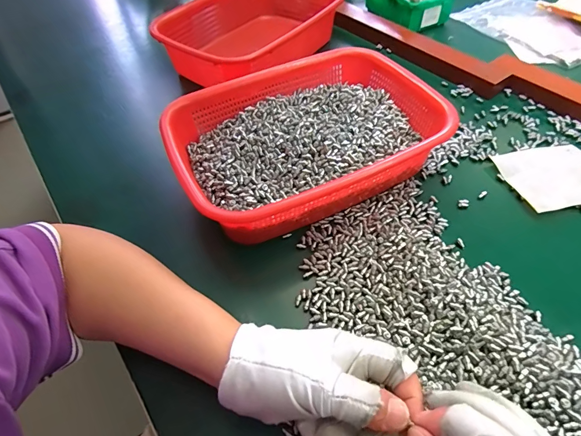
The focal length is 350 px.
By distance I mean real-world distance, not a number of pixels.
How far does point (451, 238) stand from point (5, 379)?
36.8cm

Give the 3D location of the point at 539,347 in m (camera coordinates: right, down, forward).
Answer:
(0.194, 0.101, 0.270)

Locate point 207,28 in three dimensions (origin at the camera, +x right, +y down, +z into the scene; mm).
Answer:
(-144, -330, 604)

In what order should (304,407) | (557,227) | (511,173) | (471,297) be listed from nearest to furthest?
(304,407)
(471,297)
(557,227)
(511,173)

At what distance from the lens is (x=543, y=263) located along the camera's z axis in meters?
0.328

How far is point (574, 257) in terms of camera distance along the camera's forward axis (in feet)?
1.087

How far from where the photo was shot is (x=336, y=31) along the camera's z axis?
0.622 m

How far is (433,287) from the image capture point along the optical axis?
11.78 inches

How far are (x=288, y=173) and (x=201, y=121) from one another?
0.137m

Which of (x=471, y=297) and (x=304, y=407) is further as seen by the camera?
(x=471, y=297)

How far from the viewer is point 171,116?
38.1 centimetres

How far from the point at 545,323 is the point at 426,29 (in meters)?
0.543

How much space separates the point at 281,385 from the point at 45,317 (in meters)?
0.169

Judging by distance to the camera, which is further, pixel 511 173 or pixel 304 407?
pixel 511 173

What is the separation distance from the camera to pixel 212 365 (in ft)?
0.770

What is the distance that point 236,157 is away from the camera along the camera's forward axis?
372mm

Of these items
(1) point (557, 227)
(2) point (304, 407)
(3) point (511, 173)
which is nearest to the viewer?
(2) point (304, 407)

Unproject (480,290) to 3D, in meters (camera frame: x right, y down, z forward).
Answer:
(0.168, 0.064, 0.308)

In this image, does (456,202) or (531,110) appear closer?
(456,202)

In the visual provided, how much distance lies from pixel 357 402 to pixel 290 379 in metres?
0.038

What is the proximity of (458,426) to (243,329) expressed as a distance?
0.133 m

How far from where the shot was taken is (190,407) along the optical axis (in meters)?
0.270

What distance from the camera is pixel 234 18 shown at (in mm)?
639
